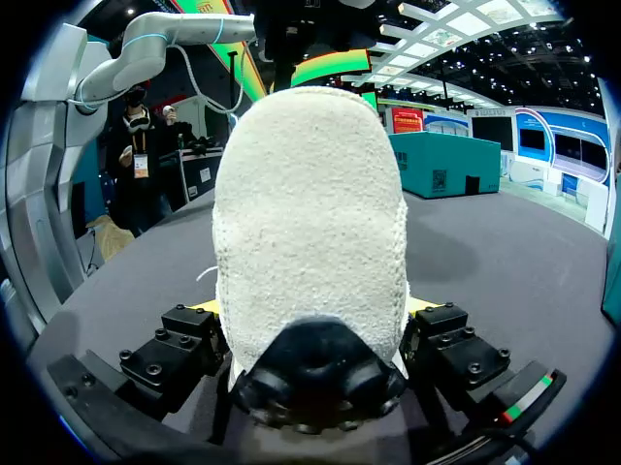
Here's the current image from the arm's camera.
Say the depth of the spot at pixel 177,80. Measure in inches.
about 140.3 inches

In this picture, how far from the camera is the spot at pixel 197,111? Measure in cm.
about 390.4 centimetres

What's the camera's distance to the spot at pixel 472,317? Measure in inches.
about 4.1 inches

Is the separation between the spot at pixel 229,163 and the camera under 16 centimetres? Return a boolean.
true

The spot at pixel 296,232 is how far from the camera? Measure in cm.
about 5.9 centimetres

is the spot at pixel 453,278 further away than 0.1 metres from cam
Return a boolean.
true

